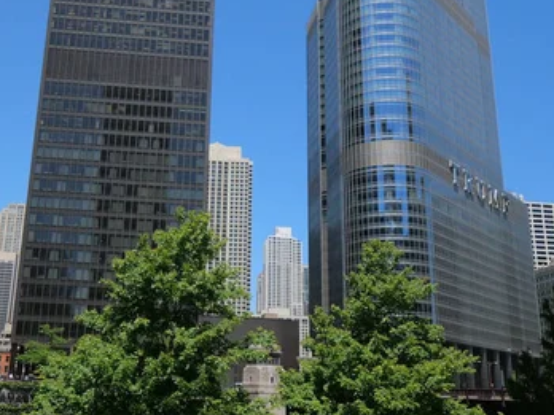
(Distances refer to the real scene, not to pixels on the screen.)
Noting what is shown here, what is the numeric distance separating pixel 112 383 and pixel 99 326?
289 cm

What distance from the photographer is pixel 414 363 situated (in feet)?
83.7

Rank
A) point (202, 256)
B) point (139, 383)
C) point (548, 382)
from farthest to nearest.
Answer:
point (548, 382) > point (202, 256) > point (139, 383)

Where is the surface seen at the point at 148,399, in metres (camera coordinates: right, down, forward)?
(-3.97, 5.96, 19.40)

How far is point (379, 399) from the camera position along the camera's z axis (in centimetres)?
2231

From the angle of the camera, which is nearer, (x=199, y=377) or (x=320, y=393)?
(x=199, y=377)

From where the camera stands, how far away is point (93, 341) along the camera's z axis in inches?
846

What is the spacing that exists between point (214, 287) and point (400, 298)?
8068 millimetres

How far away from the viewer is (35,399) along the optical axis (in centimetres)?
2271

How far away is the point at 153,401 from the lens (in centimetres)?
1942

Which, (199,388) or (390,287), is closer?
(199,388)

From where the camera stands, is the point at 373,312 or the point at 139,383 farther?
the point at 373,312

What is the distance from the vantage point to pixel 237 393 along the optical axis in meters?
22.8

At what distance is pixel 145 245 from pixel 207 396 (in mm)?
5912

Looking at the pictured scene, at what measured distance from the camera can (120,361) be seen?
19.4 metres

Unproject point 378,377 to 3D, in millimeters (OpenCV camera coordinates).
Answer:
(3518, 6026, 23062)

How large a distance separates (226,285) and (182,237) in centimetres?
237

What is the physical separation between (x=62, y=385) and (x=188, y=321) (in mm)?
4921

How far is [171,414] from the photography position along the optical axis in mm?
19865

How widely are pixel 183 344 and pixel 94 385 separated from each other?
10.3 ft

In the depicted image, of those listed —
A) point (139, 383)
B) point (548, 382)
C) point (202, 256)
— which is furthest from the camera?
point (548, 382)

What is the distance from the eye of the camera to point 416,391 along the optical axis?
23.0 meters

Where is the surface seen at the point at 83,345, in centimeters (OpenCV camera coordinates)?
(-699, 502, 2241)
